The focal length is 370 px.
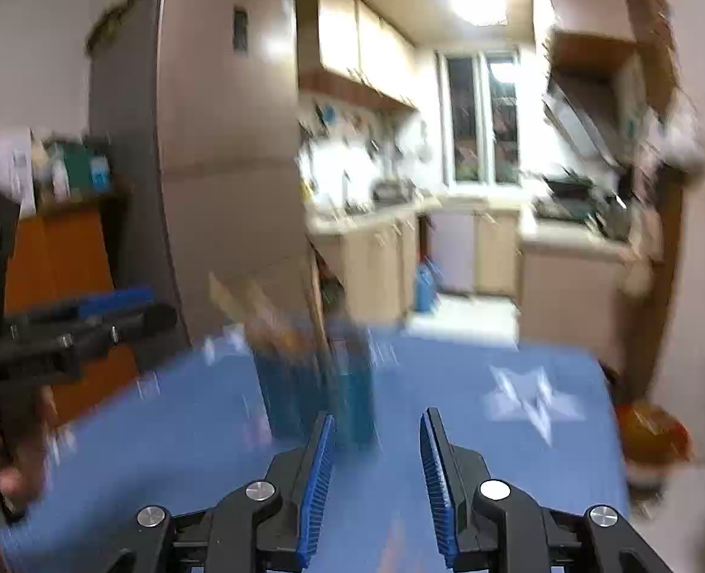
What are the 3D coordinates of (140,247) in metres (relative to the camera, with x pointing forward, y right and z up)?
(0.955, -0.620, 0.126)

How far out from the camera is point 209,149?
0.92 metres

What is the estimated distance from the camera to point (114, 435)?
1.497 ft

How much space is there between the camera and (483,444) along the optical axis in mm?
398

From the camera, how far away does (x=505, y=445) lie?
15.33 inches

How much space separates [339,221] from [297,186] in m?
0.79

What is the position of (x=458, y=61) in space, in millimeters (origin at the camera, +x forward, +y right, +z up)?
(2888, 937, 2121)

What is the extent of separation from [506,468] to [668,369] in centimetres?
109.9

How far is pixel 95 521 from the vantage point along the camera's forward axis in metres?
0.29

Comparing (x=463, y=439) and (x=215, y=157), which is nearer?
(x=463, y=439)

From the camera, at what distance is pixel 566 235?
140.0 cm

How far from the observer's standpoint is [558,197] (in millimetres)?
1751

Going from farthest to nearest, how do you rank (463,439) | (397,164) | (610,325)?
(397,164)
(610,325)
(463,439)

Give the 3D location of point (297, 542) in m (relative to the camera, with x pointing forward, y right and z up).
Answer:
(0.064, -0.012, -0.053)

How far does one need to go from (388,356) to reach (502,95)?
10.415 feet

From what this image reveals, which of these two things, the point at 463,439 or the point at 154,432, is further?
the point at 154,432

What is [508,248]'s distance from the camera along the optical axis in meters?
2.69

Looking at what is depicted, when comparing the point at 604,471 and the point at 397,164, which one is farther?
the point at 397,164

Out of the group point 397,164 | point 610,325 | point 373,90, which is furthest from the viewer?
point 397,164

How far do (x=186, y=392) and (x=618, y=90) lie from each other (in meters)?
2.17

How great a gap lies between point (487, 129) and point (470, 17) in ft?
3.64

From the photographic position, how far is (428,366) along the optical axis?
60.0 cm

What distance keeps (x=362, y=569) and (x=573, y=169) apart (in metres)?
3.24
